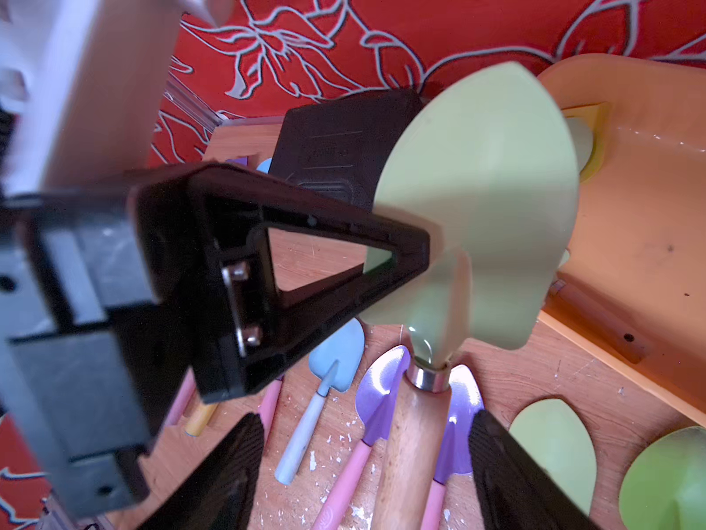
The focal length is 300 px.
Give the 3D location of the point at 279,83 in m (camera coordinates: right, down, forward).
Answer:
(-0.133, -0.310, 0.543)

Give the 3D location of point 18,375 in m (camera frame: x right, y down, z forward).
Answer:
(-0.071, 0.022, 0.067)

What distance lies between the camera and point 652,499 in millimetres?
236

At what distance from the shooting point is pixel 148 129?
0.310 feet

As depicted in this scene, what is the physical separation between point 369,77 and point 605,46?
30.0cm

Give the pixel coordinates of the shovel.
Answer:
(480, 206)

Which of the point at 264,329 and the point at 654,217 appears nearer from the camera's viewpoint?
the point at 264,329

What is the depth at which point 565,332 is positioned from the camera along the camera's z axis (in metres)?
0.239

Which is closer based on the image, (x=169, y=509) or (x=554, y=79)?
(x=169, y=509)

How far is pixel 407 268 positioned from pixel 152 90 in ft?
0.344

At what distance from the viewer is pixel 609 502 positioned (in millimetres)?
250

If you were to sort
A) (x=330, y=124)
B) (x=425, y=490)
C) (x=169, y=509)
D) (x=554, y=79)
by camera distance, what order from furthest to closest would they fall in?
1. (x=330, y=124)
2. (x=554, y=79)
3. (x=425, y=490)
4. (x=169, y=509)

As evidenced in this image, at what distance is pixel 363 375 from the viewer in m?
0.381

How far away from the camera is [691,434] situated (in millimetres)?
230

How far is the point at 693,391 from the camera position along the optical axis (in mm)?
241

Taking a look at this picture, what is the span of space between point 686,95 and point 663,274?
0.157 meters

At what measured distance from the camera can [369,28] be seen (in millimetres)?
387

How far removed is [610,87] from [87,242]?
0.437 m
